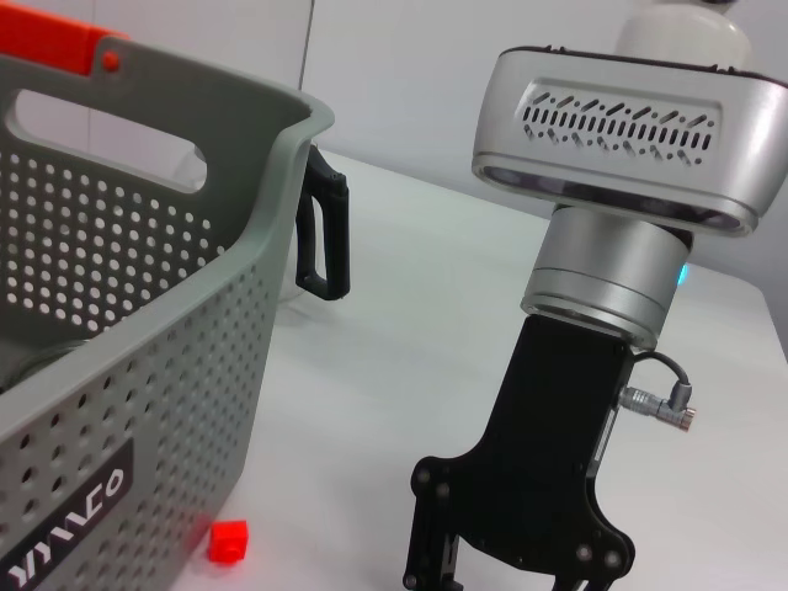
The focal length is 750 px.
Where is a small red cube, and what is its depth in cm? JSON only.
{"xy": [228, 542], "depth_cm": 33.8}
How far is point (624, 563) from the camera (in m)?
0.27
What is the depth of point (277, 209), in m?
0.27
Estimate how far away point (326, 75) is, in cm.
92.6
